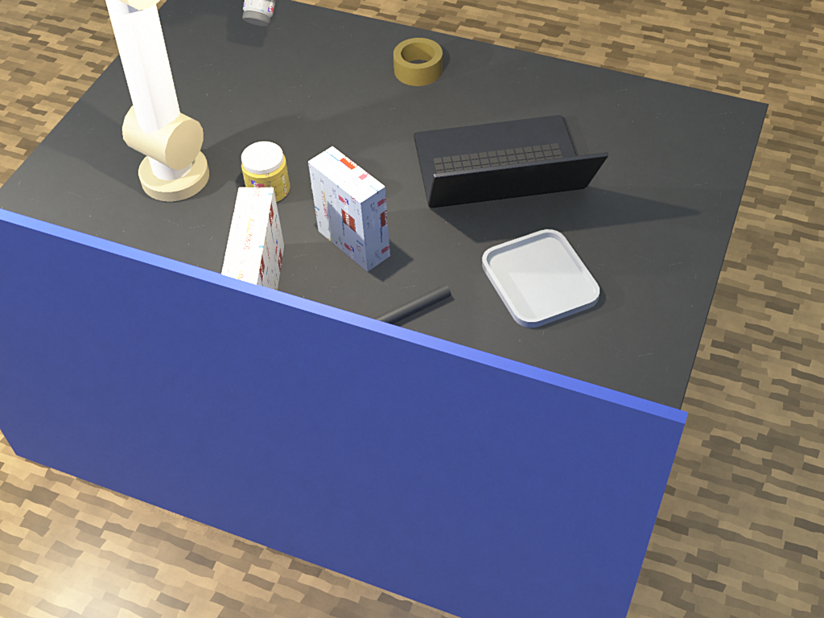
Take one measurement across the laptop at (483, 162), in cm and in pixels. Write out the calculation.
Actual size ≈ 32.2 cm
Edge pixels: (421, 170), (574, 151)
Apparent size = √((574 − 421)² + (170 − 151)²) = 154 px
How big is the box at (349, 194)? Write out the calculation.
Actual size ≈ 21.5 cm
Edge pixels: (343, 155), (360, 265)
Apparent size = √((360 − 343)² + (265 − 155)²) = 111 px
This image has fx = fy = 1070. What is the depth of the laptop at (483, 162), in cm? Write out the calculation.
Distance = focal length × actual size ÷ apparent size = 1070 × 32.2 ÷ 154 = 223.7 cm
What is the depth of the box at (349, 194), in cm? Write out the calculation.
Distance = focal length × actual size ÷ apparent size = 1070 × 21.5 ÷ 111 = 207.3 cm
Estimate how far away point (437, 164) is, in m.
2.206
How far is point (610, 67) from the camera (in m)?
3.394
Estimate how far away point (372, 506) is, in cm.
203.0
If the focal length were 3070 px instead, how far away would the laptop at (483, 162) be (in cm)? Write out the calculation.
Distance = focal length × actual size ÷ apparent size = 3070 × 32.2 ÷ 154 = 641.9 cm
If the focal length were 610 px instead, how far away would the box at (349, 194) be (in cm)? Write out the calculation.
Distance = focal length × actual size ÷ apparent size = 610 × 21.5 ÷ 111 = 118.2 cm
